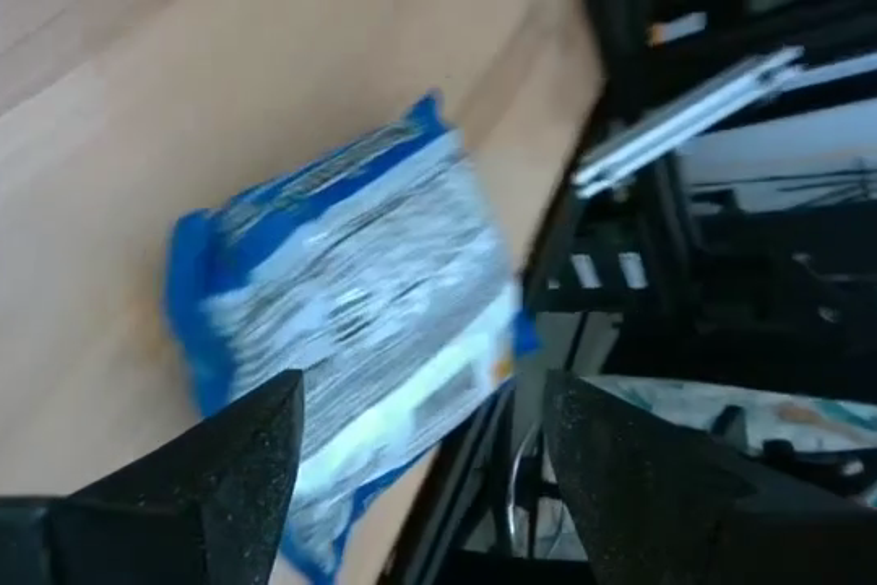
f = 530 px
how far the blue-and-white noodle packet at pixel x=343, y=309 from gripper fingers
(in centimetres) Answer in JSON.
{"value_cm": 3.2}
